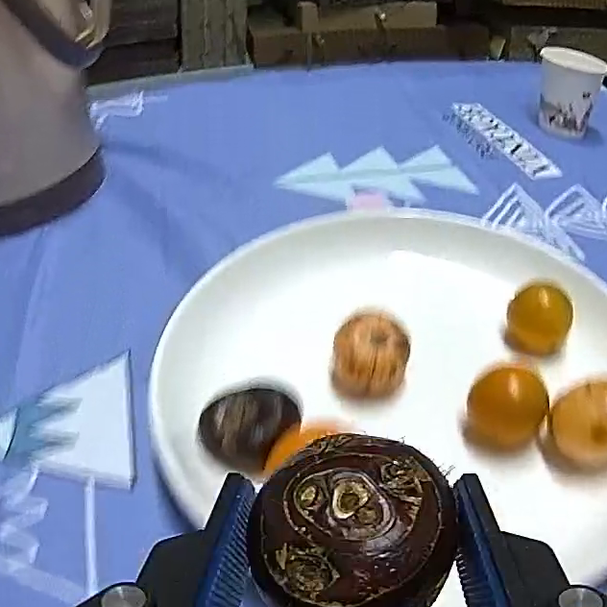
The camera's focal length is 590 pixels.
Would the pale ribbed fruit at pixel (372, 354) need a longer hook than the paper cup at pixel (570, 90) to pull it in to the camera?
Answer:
no
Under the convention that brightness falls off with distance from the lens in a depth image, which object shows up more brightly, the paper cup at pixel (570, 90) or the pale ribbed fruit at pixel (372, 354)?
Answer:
the pale ribbed fruit
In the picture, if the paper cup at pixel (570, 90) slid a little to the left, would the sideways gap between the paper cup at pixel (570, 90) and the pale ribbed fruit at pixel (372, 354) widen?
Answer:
no
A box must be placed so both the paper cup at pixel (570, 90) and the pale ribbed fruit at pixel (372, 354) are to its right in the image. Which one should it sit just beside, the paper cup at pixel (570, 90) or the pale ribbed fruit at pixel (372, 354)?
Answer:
the pale ribbed fruit
